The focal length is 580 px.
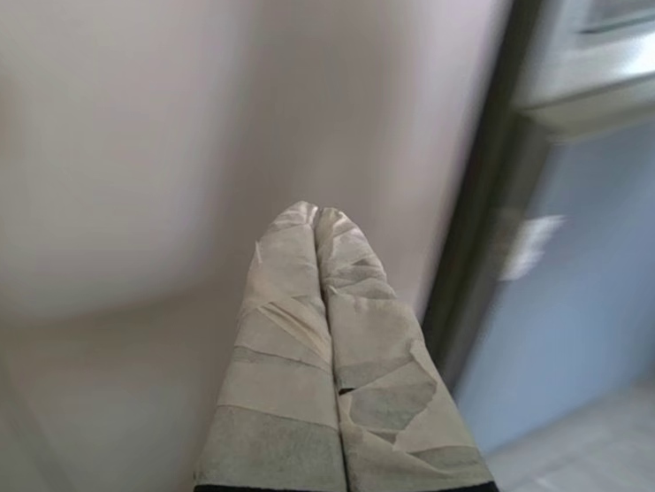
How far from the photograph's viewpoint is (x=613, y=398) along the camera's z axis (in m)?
1.283

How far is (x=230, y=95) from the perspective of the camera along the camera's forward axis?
45.1 centimetres

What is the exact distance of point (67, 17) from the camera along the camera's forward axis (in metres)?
0.353

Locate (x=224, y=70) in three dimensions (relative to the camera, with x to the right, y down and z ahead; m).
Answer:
(-0.080, -0.134, 0.435)

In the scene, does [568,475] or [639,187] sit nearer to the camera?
[639,187]

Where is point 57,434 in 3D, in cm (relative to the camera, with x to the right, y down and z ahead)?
(-30.6, 21.2, 61.4)

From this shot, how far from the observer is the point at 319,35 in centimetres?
45.8

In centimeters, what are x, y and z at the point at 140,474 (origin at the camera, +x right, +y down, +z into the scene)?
(-25.6, 31.1, 75.5)

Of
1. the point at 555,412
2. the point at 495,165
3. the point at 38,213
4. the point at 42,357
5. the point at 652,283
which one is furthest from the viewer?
the point at 555,412

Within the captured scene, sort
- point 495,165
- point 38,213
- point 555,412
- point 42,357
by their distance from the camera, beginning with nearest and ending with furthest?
point 38,213 → point 42,357 → point 495,165 → point 555,412

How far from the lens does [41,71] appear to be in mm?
365

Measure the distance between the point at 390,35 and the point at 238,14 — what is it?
0.462ft

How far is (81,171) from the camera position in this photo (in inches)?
16.80

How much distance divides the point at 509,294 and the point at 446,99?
0.872 feet

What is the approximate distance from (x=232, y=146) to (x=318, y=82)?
0.089 metres

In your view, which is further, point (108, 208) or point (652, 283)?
point (652, 283)

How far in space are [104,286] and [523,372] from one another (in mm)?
666

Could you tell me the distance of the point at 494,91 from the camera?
61.2 centimetres

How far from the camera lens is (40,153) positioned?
40.0cm

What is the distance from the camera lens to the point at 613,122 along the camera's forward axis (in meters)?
0.597

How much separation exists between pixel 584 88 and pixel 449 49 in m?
0.190

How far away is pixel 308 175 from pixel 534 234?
26.8 centimetres

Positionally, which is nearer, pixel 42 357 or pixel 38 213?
pixel 38 213
